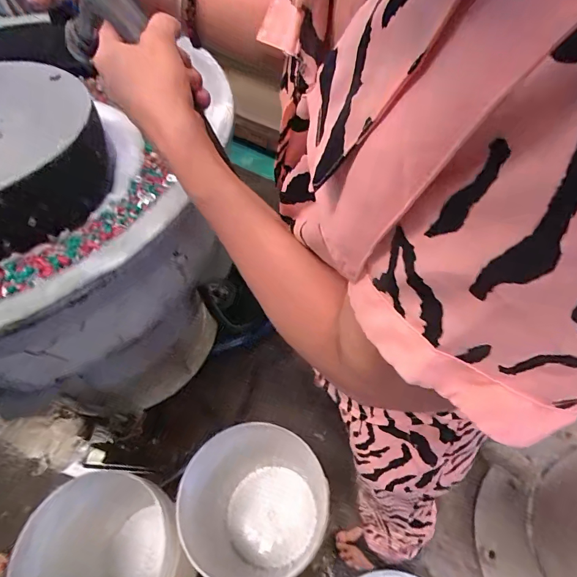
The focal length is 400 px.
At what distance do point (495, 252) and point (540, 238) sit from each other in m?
0.014

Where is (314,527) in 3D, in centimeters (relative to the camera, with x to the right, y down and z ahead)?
(7.3, 66.1, 108.3)

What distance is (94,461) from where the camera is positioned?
1.270 meters

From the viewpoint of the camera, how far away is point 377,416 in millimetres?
415

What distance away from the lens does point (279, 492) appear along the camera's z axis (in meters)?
1.158

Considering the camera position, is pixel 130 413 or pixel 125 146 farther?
pixel 130 413

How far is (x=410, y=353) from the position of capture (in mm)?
166

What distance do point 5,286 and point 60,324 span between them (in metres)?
0.166

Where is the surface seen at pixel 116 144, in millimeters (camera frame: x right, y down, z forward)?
(-372, -310, 886)

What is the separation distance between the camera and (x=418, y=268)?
0.147 meters

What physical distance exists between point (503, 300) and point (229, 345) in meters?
1.313

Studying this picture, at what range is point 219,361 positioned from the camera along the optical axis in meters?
1.366

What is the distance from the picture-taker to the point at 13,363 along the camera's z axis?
60.8 centimetres

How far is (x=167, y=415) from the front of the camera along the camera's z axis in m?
1.263

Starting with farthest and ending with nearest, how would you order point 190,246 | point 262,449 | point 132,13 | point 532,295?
point 262,449 > point 190,246 > point 132,13 > point 532,295

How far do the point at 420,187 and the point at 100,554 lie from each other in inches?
49.70

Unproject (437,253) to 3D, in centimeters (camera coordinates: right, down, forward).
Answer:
(5.2, -1.2, 13.8)

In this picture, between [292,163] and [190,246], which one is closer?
[292,163]

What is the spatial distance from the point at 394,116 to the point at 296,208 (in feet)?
0.440

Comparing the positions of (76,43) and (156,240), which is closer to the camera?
(76,43)

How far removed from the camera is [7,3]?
6.956 ft

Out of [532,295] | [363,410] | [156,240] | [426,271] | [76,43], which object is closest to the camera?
[532,295]

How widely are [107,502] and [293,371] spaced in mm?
623
